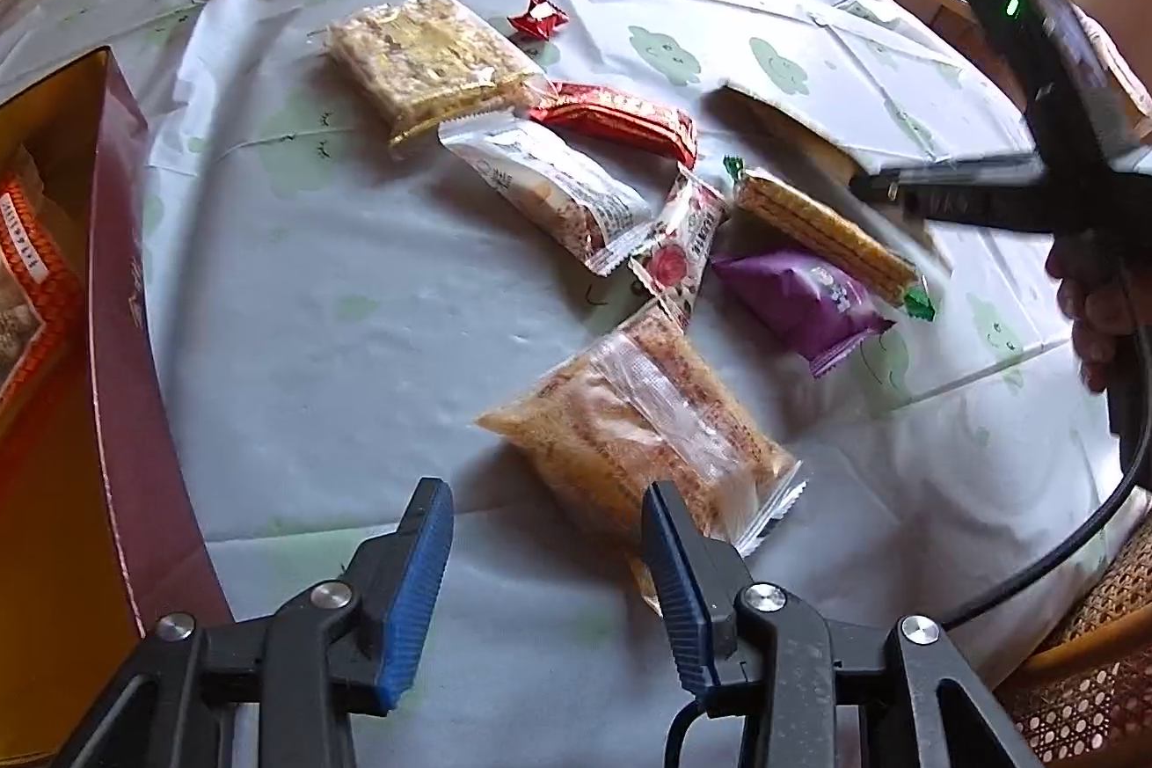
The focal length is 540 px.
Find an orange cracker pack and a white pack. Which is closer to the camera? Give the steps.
Orange cracker pack: pixel (637, 429), depth ≈ 14.6 cm
White pack: pixel (549, 184), depth ≈ 19.5 cm
Depths: 14.6 < 19.5
Closer to the camera: orange cracker pack
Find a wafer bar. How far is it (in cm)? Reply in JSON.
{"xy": [822, 237], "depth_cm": 19.7}
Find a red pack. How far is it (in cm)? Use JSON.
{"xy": [620, 117], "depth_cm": 22.7}
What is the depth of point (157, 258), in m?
0.173
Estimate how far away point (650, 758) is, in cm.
12.2
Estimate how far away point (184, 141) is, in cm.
20.2
